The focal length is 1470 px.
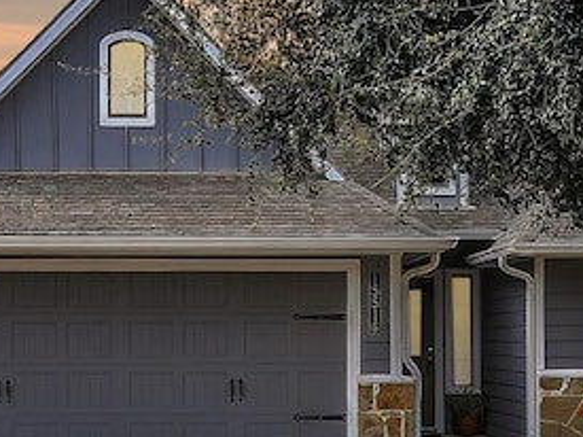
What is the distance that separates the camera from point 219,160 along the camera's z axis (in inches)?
708

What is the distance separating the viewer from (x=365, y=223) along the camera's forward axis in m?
16.4

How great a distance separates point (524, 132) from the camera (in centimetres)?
994

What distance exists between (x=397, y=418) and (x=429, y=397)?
455cm

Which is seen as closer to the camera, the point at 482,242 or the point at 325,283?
the point at 325,283

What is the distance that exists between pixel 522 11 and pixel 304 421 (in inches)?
345

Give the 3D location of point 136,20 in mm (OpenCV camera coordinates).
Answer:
(-1851, -2374, 17731)

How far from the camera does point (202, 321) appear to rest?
16989 mm

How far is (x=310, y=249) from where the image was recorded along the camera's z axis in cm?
1634

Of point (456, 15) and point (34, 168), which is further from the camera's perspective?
point (34, 168)

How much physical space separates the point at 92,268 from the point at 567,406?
19.4 feet

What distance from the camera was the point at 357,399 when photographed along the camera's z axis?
16.7 metres

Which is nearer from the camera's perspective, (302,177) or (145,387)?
(302,177)

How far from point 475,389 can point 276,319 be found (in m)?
5.12

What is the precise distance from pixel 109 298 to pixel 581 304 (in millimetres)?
5708

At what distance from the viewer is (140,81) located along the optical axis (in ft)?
58.2

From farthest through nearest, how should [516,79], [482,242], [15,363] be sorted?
[482,242]
[15,363]
[516,79]

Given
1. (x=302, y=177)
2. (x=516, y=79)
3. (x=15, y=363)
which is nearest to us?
(x=516, y=79)

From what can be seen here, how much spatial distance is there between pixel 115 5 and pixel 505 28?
30.6 feet

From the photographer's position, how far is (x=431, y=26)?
10.6 metres

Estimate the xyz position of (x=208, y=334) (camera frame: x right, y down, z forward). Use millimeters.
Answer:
(-949, 1329, 16970)

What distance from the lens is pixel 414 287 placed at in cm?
2130

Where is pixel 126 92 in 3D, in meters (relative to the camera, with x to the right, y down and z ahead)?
(-1.99, -1.52, 17.84)
